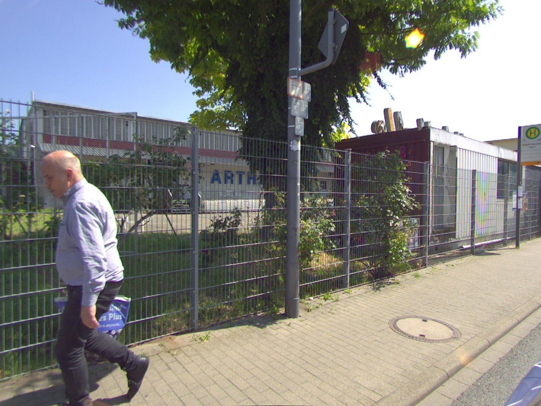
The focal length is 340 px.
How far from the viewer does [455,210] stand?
845 cm

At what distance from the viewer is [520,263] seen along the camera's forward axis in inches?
284

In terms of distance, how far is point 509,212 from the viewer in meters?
11.4

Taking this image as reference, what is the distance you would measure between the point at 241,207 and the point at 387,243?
9.98 feet

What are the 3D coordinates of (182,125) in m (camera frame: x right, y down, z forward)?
(-0.97, -0.82, 3.69)

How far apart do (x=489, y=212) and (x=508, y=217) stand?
1.68 meters

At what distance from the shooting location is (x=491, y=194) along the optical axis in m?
10.2

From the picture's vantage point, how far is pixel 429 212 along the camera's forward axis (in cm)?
680

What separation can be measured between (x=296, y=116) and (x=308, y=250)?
4.16 metres

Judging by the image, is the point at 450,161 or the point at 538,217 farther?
the point at 538,217

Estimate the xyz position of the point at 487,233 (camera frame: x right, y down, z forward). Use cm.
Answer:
(653, 89, 1002)

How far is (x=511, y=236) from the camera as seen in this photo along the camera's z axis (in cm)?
1004

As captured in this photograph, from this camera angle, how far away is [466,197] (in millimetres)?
9128

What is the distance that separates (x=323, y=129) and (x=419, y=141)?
95.7 inches

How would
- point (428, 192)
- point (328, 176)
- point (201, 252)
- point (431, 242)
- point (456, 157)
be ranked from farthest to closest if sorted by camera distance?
point (456, 157)
point (431, 242)
point (201, 252)
point (428, 192)
point (328, 176)

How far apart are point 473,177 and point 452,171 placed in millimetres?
1485

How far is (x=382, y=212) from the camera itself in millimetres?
5747

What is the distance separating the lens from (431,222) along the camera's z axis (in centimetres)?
790

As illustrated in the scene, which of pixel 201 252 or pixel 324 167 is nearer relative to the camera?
pixel 201 252

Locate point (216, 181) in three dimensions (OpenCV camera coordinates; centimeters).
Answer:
(-567, -218, 3518)

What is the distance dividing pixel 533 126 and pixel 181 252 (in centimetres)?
1006

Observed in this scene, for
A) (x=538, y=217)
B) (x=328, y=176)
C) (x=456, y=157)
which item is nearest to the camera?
(x=328, y=176)
